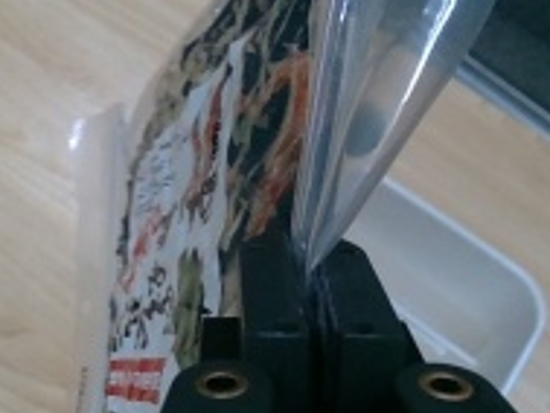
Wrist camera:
Prompt: Which is the closer of the two, point (397, 257) or point (516, 202)? Reply in plain English.
Response: Point (397, 257) is nearer the lens.

Prompt: Who is nearer to the camera, point (4, 274) or point (429, 141)? Reply in plain English.
Response: Point (4, 274), by the look of it.

Prompt: For the log: distance between point (397, 257) and point (429, 141) (centimeters)? Reply in plain English.
Response: 12.1 cm or so.

Prompt: Is point (4, 109) less than 60 cm away from where the picture was taken? (yes/no)
Response: Yes.

Prompt: Depth reading at point (432, 146) (centimeters)? Reply in plain English.
Response: The camera is 45.5 cm from point (432, 146).

Prompt: How far from the camera would you say point (97, 318) is (centimeters)? Reply in plain English.
Response: 37.3 cm.

Prompt: Any idea how far point (432, 146) is from point (97, 318) (centimeters)? Reply in plain English.
Response: Around 25.6 cm.

Prompt: What is the true 3D distance from point (4, 274) to point (4, 109) (centimeters)? Reply in plain English.
Response: Roughly 11.9 cm.

